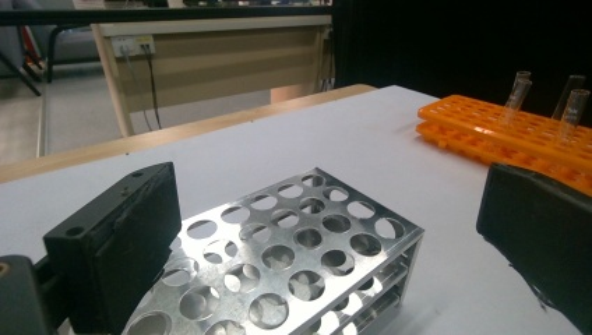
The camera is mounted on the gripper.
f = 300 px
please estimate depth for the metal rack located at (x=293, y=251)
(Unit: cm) Approx. 17.1 cm
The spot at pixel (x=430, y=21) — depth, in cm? Approx. 120.6 cm
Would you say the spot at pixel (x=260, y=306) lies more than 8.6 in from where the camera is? No
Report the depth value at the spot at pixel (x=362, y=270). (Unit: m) Approx. 0.163 m
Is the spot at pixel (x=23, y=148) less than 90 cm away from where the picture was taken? No
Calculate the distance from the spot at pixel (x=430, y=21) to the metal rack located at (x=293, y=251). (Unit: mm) Approx. 1330 mm
